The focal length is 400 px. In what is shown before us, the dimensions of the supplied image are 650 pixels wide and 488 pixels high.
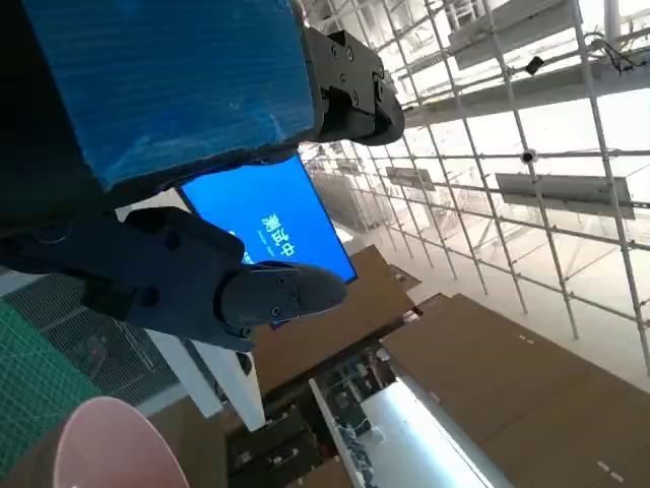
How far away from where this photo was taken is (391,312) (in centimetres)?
387.5

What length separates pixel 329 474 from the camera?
2.58 meters

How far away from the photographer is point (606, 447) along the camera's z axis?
2.12 meters

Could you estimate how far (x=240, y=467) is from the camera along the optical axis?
2.78m

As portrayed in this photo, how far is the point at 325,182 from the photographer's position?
18.949 feet

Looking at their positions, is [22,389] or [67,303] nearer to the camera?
[22,389]

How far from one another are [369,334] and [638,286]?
2.14 meters

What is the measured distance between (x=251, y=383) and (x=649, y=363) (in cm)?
284.0

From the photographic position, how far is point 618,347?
291.5 centimetres

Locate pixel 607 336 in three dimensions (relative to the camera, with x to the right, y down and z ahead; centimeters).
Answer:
(218.1, 68.6, 302.7)

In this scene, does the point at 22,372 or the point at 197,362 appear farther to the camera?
the point at 197,362

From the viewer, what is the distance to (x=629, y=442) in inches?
82.94

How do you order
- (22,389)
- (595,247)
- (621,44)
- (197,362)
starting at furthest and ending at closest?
(595,247) > (621,44) > (197,362) > (22,389)

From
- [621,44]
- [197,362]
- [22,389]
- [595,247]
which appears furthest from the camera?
[595,247]

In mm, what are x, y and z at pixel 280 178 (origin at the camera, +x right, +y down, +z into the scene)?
(-131, -208, 1220)

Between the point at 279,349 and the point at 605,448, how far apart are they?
2386 millimetres

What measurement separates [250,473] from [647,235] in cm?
320.3

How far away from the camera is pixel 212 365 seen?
1110 millimetres

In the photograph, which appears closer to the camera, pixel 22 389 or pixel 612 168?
pixel 22 389

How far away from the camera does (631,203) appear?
270.4 cm

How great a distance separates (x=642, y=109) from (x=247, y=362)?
8.734 ft

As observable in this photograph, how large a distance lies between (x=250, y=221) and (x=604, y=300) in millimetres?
3160

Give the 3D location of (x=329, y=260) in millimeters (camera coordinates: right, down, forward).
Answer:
(20, 48, 1348)
